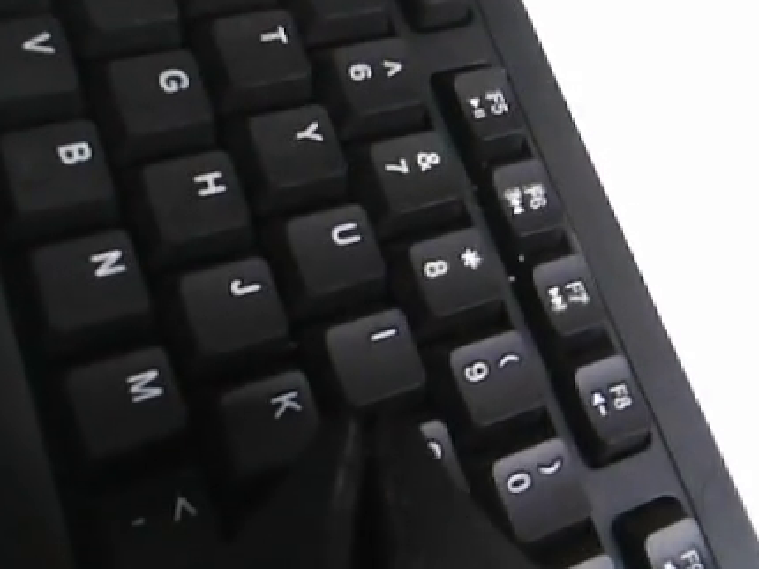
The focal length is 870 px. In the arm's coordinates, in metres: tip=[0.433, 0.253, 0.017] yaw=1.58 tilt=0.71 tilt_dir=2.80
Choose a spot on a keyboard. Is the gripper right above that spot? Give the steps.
Keyboard: pixel (237, 159)
Spot straight below the gripper: (340, 528)
Gap right in the image ≈ -0.018 m
Gap up in the image ≈ 0.059 m
Image right, in the arm's axes = (cos(yaw), sin(yaw)) = (cos(1.58), sin(1.58)) = (-0.009, 1.000)
Image up, in the arm's axes = (-sin(yaw), cos(yaw)) = (-1.000, -0.009)
Move = gap right × image right + gap up × image up = -0.018 × (-0.009, 1.000) + 0.059 × (-1.000, -0.009) = (-0.059, -0.019) m
New position = tip + move = (0.433, 0.253) + (-0.059, -0.019) = (0.374, 0.234) m
Distance to move = √((-0.059)² + (-0.019)²) = 0.062 m
Lined up (within 0.02 m)? 0.062 ≥ 0.02, so no
